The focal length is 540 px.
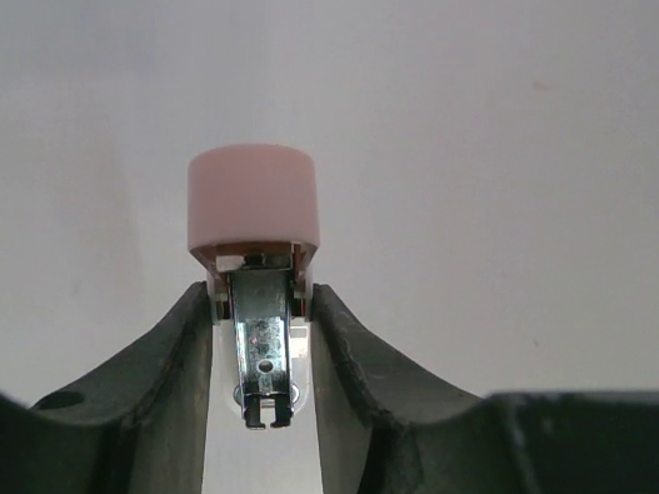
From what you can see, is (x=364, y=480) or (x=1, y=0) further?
(x=1, y=0)

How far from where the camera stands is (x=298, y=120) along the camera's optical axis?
23.0cm

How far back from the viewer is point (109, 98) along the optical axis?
0.717 feet

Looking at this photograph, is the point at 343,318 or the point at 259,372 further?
the point at 259,372

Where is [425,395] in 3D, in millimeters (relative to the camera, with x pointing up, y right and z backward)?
(-20, 13, -76)

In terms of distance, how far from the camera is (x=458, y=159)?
240 mm

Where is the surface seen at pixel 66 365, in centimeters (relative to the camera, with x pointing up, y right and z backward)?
(-5.3, -11.8, -23.1)

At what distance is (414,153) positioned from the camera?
0.779ft

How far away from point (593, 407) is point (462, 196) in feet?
0.698

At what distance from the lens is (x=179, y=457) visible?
0.082 meters

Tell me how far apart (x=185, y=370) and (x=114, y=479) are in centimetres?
4.0

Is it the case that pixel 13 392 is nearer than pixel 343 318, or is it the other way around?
pixel 343 318

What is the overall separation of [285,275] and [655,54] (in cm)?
20.2

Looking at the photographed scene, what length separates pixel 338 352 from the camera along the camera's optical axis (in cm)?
9.6

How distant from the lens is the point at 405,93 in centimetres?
23.4

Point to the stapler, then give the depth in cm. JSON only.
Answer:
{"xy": [254, 215], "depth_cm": 12.9}

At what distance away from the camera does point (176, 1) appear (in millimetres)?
217

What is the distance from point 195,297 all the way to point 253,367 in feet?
0.113
